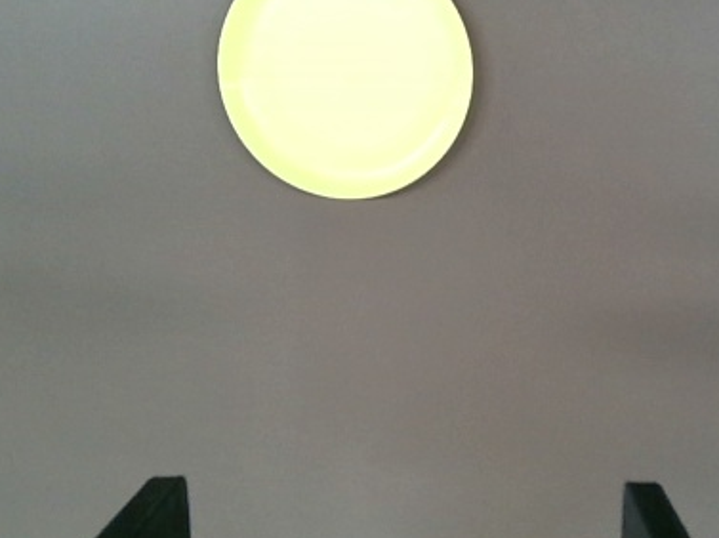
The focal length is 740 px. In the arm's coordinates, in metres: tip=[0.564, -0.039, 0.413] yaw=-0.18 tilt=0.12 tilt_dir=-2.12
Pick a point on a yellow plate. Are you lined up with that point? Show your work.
Yellow plate: pixel (346, 67)
Going straight down, the gripper lands at: (466, 188)
Error right in the picture ≈ -0.088 m
Error up in the picture ≈ 0.091 m
Picture right, in the arm's axes = (cos(yaw), sin(yaw)) = (cos(-0.18), sin(-0.18)) = (0.984, -0.179)
Picture up, in the arm's axes = (-sin(yaw), cos(yaw)) = (0.179, 0.984)
Move = error right × picture right + error up × picture up = -0.088 × (0.984, -0.179) + 0.091 × (0.179, 0.984) = (-0.070, 0.105) m
New position = tip + move = (0.564, -0.039) + (-0.070, 0.105) = (0.494, 0.066) m
Distance to move = √((-0.070)² + 0.105²) = 0.126 m
Lined up (within 0.02 m)? 0.126 ≥ 0.02, so no
